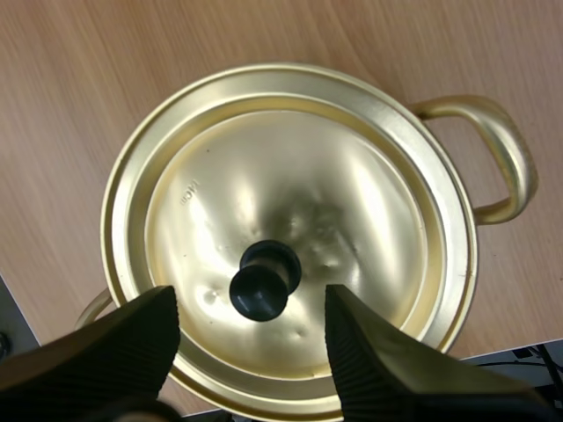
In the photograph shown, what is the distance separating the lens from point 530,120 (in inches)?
7.62

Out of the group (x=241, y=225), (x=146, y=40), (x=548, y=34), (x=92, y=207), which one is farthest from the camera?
(x=92, y=207)

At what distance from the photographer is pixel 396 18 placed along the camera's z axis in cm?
19.2

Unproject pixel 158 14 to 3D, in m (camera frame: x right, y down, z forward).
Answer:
(-0.081, -0.123, 0.212)

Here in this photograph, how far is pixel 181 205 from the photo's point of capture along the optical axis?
15.9 cm

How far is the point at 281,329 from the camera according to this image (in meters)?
0.165

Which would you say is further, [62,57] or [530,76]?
[62,57]

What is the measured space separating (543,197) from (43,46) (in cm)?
33.6

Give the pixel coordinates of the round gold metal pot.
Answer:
[507,157]

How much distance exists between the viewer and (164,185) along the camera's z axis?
0.157m

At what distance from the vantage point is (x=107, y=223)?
16.1 cm

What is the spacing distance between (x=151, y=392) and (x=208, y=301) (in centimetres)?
6.9

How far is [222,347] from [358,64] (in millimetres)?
175

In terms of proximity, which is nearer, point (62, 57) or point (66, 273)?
point (62, 57)

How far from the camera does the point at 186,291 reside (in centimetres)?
17.0

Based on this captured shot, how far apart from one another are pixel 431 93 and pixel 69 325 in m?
0.328

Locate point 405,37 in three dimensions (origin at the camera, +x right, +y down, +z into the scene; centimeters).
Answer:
(6.7, -9.9, 19.3)

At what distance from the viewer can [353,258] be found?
15.4cm
